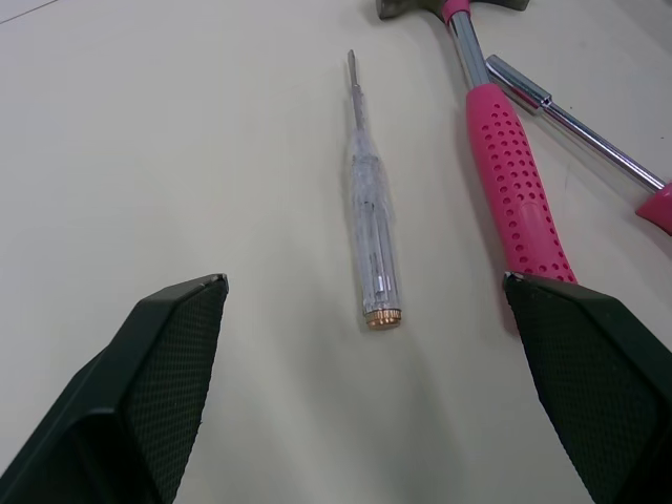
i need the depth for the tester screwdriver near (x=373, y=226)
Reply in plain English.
I'd estimate 15.2 centimeters.
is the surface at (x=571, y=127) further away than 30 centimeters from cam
No
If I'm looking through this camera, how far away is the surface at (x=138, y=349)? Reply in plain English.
Somewhere near 6.3 centimeters.
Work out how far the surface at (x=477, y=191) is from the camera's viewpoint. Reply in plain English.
16.8 centimeters, roughly.
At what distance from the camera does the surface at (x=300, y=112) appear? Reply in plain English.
That's 18.8 centimeters.
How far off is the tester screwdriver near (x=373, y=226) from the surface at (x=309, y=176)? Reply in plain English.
My estimate is 3.9 centimeters.
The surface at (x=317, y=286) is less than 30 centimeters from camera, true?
Yes
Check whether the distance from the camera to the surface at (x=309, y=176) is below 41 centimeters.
Yes
